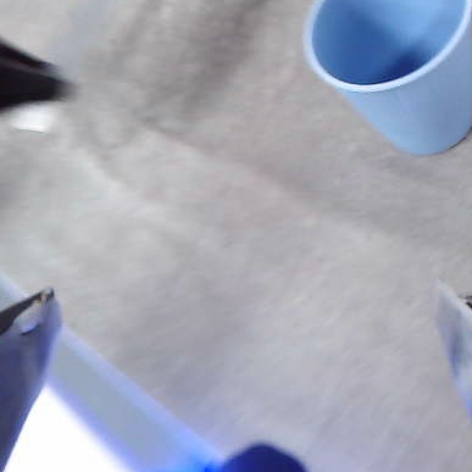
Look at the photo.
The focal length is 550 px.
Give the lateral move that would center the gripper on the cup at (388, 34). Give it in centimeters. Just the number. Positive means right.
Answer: +8.3
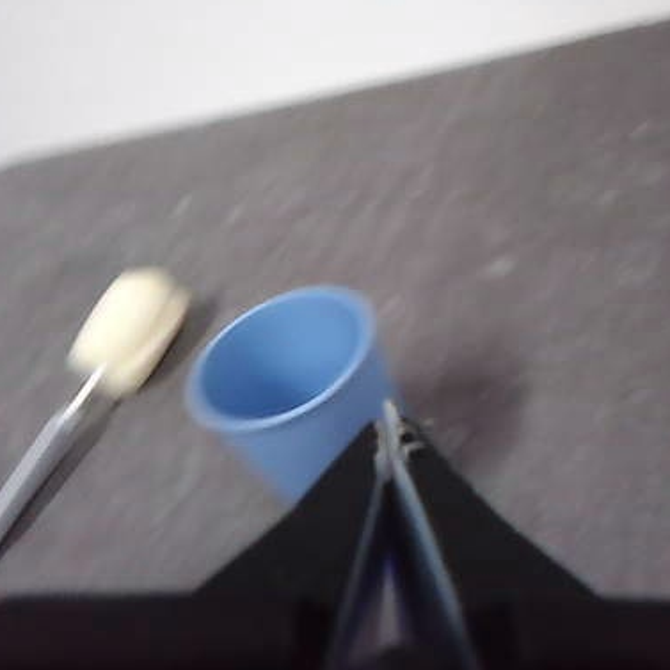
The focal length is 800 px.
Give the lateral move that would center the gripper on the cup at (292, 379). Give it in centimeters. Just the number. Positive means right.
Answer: -4.7
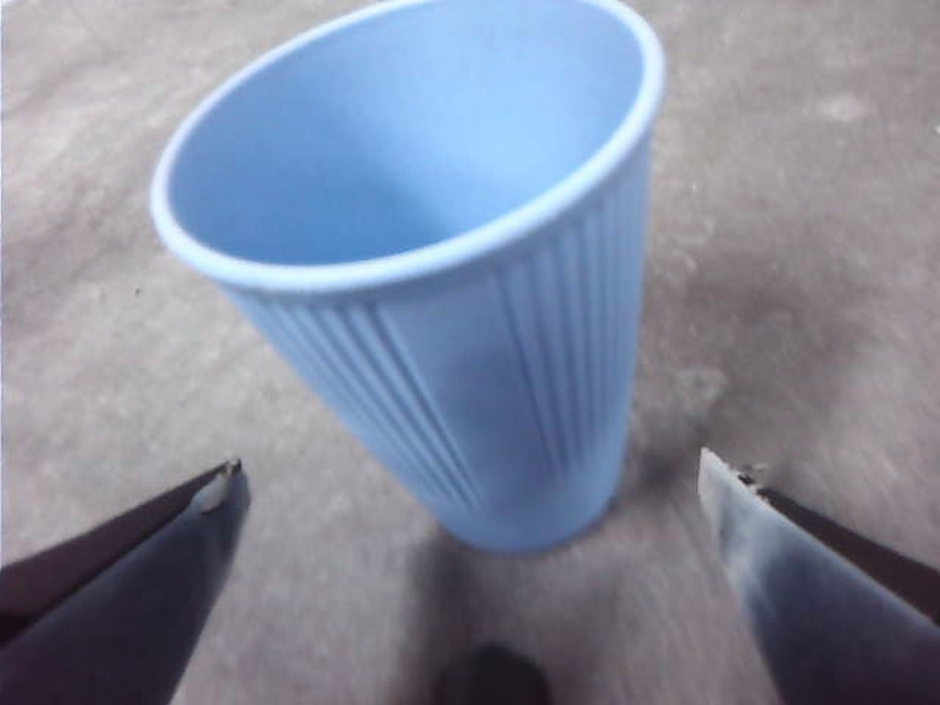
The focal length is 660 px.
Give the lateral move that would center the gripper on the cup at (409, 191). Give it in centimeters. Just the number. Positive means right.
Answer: -1.7
